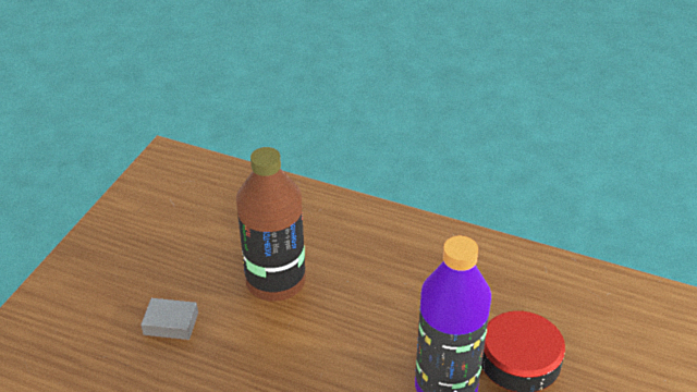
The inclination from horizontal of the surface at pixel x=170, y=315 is 0°.
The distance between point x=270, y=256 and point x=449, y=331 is 0.231 meters.
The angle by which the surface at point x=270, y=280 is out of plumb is 0°.
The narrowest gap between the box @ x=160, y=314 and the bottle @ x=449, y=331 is 0.243 meters.
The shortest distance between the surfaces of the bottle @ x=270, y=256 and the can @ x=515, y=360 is 0.209 meters.
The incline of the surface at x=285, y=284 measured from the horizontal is 90°.
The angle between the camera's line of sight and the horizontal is 43°.
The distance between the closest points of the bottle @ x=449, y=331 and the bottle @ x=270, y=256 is 0.167 meters.
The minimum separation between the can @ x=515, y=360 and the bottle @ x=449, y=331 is 0.009 meters.
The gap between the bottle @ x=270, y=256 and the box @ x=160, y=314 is 0.062 meters.
